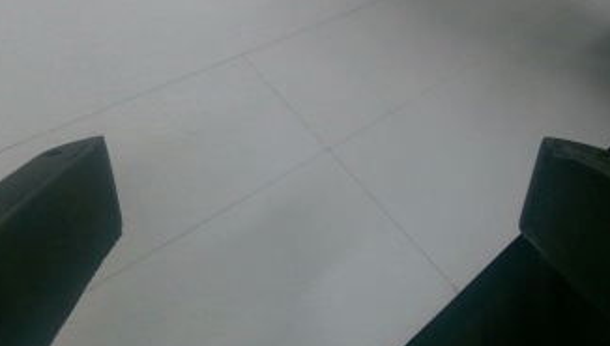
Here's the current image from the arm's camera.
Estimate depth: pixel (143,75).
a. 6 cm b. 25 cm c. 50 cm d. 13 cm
b
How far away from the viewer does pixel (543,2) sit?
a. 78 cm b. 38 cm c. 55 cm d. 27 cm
b
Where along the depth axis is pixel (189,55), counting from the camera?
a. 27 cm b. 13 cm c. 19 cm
a
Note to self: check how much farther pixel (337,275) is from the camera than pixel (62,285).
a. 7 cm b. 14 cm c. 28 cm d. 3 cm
b
